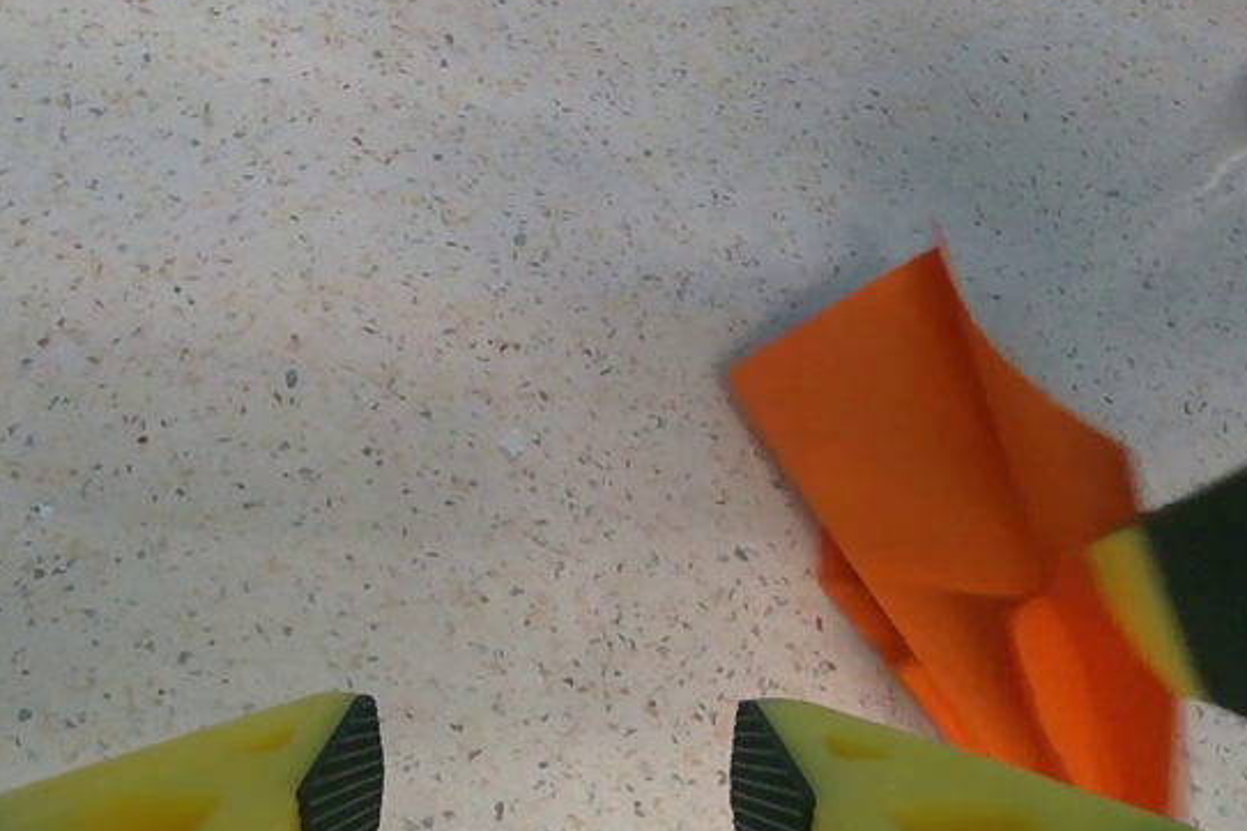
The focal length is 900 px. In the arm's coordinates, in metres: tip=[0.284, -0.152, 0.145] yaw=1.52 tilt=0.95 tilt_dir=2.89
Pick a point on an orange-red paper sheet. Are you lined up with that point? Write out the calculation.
Orange-red paper sheet: pixel (955, 491)
Going straight down, the gripper lands at: (404, 794)
Gap right in the picture ≈ 0.161 m
Gap up in the picture ≈ 0.089 m
Picture right, in the arm's axes = (cos(yaw), sin(yaw)) = (cos(1.52), sin(1.52)) = (0.051, 0.999)
Picture up, in the arm's axes = (-sin(yaw), cos(yaw)) = (-0.999, 0.051)
Move = gap right × picture right + gap up × picture up = 0.161 × (0.051, 0.999) + 0.089 × (-0.999, 0.051) = (-0.081, 0.165) m
Target = tip + move = (0.284, -0.152) + (-0.081, 0.165) = (0.203, 0.013) m
Distance to move = √((-0.081)² + 0.165²) = 0.184 m
Lined up (within 0.02 m)? 0.184 ≥ 0.02, so no
